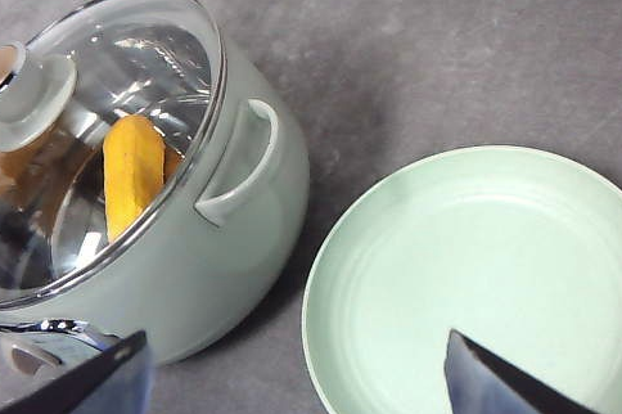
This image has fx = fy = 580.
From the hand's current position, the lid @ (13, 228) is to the left.
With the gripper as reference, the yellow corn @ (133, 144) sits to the left.
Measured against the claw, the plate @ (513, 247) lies right.
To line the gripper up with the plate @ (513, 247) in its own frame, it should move 12.8 cm to the right and 6.1 cm down.
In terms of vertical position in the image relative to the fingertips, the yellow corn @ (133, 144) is further up.
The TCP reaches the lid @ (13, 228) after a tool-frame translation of 20.7 cm to the left, 7.7 cm down and 28.2 cm forward.
